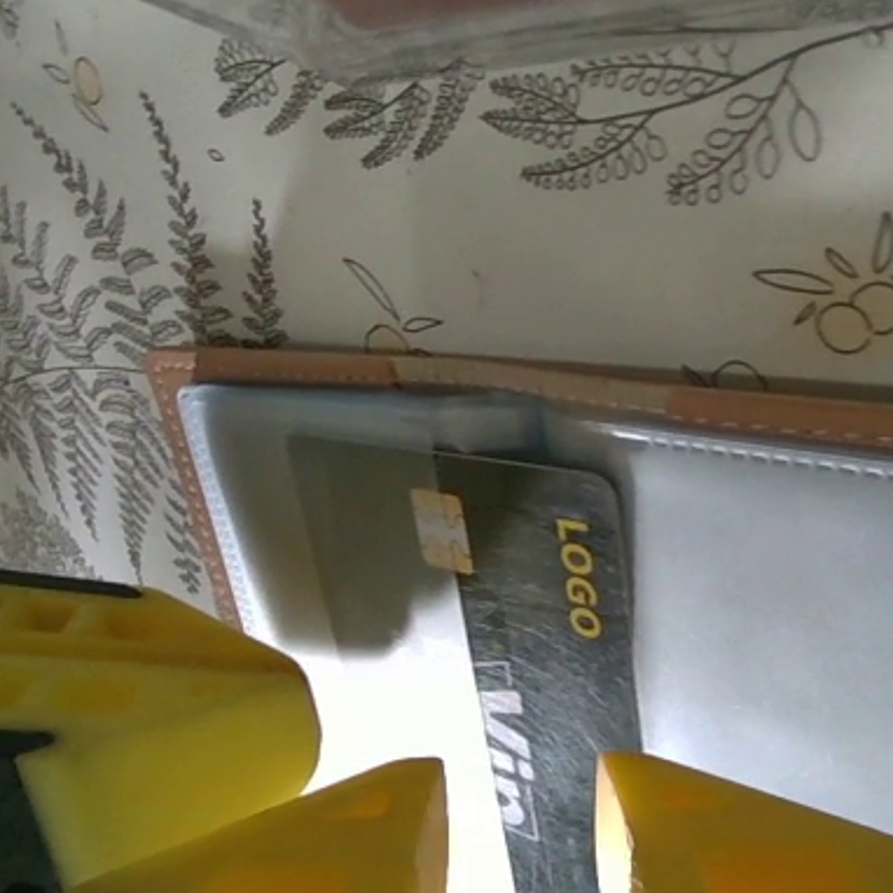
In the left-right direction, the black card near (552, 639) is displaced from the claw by 0.2in right.
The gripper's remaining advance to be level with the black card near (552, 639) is 1.2in.
